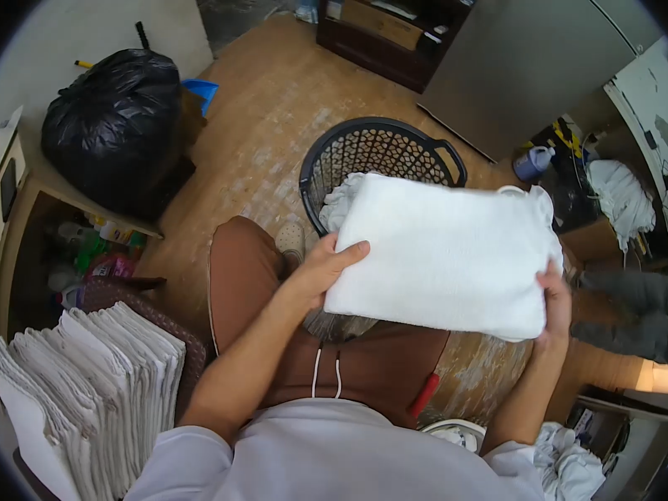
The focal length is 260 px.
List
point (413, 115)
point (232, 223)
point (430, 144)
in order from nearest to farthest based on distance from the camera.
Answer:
point (232, 223) → point (430, 144) → point (413, 115)

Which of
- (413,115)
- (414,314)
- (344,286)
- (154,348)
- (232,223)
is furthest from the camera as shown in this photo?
(413,115)

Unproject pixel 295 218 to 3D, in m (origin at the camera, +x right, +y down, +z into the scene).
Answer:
(-0.143, -0.120, 0.941)

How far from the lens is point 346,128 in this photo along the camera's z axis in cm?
67.7

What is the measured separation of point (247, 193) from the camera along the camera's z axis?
3.169ft

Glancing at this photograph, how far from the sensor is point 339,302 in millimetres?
323

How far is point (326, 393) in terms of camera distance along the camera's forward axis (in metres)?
0.388

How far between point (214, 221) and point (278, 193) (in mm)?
282

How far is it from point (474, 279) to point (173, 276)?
3.447 ft

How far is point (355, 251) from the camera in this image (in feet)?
1.110

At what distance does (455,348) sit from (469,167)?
0.873m

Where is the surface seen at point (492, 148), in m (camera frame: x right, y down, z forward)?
(0.823, -0.534, 1.070)

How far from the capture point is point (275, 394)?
36.5 centimetres

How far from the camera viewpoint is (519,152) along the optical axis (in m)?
1.040

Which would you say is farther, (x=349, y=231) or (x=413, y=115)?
(x=413, y=115)

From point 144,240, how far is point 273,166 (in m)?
0.634

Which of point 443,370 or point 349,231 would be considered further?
point 443,370

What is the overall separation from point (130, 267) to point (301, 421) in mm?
1023

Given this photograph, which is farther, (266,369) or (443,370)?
(443,370)

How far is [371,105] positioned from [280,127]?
45.7 centimetres

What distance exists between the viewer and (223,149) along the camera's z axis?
38.99 inches

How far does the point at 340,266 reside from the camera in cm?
33.2

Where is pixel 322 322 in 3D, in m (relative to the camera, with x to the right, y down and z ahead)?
(-0.045, 0.266, 0.926)
